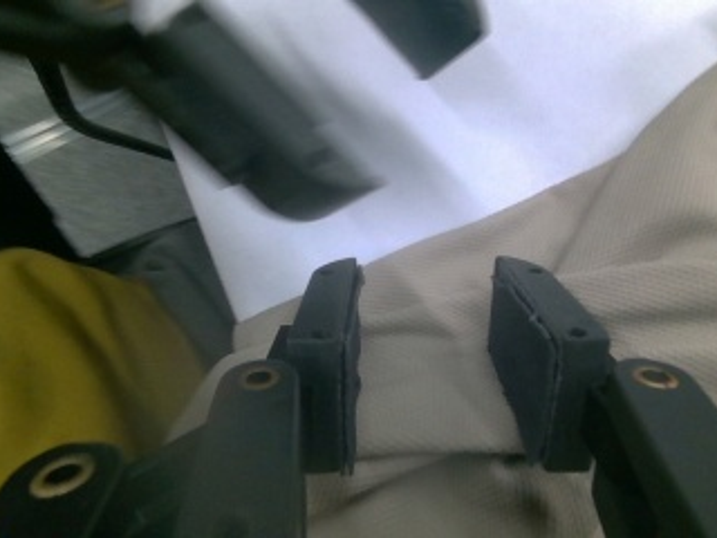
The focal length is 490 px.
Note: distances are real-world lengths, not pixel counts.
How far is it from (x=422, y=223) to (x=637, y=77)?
8.1cm

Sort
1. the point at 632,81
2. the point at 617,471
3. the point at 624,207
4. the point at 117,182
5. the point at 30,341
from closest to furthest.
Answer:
the point at 617,471
the point at 624,207
the point at 632,81
the point at 30,341
the point at 117,182

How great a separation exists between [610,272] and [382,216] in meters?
0.067

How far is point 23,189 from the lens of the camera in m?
0.348

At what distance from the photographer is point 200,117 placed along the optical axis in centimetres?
8.9

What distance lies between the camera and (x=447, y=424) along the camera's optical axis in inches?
3.53

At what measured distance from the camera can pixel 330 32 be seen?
6.48 inches

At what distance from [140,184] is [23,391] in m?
0.974

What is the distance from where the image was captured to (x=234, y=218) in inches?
5.73

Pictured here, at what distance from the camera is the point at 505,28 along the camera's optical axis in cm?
15.7

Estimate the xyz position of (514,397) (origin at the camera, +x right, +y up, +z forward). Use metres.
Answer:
(0.027, -0.022, 0.083)

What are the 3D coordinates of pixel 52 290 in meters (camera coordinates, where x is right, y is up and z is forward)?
(-0.140, -0.010, 0.229)

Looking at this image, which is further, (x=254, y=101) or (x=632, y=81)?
(x=632, y=81)

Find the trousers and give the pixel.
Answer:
[693,256]

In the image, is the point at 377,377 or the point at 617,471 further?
the point at 377,377

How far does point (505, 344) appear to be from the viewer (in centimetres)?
8.7

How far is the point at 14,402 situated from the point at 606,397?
0.705ft

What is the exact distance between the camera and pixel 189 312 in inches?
9.42
